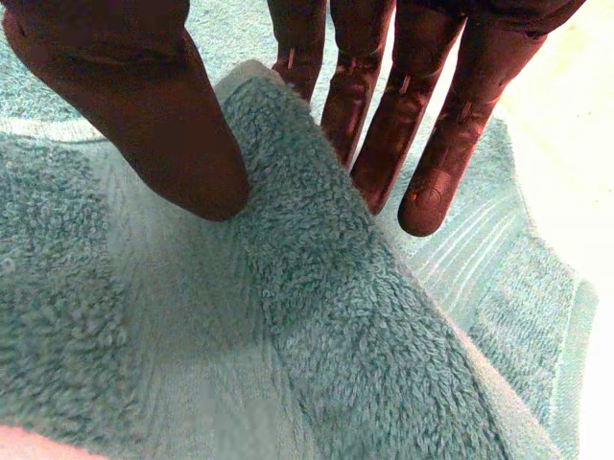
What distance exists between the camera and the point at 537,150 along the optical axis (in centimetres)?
50.7

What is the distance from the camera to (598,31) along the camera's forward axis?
1.511ft

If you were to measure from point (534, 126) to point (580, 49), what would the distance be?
0.10 meters

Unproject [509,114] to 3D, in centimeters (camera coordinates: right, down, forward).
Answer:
(29.7, -16.2, 54.0)

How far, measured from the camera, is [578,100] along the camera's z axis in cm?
48.4

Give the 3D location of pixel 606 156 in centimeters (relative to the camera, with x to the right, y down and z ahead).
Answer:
(38.1, -8.8, 47.1)

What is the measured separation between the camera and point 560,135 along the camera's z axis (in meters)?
0.50

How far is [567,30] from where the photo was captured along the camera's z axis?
0.48 meters

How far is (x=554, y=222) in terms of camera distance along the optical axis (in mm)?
406

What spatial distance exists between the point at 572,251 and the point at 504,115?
0.755 ft

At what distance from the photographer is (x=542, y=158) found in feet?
1.64

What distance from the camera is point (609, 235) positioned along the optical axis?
17.95 inches

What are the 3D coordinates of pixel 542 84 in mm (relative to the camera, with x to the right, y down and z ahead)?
(325, -194, 509)

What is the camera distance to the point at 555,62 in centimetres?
49.5
